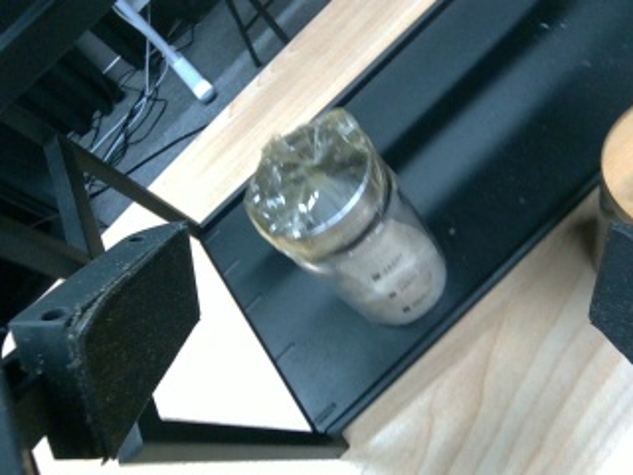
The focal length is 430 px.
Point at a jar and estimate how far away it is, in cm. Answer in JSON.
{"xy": [331, 210], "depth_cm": 15.6}
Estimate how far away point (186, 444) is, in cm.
14.3
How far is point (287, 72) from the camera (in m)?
0.416
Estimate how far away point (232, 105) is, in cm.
43.0
